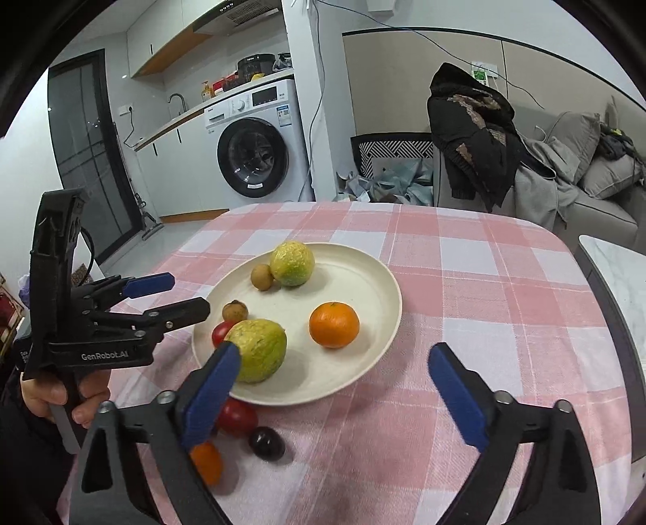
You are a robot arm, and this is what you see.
closest to lens, the point at (x=508, y=166) or the point at (x=466, y=247): The point at (x=466, y=247)
viewer distance to the point at (x=313, y=249): 0.249 meters
further back: the point at (x=363, y=204) or the point at (x=264, y=374): The point at (x=363, y=204)
the point at (x=487, y=311)/the point at (x=424, y=437) farther from lens: The point at (x=487, y=311)
the point at (x=424, y=437)–the point at (x=487, y=311) distance: 0.115 meters
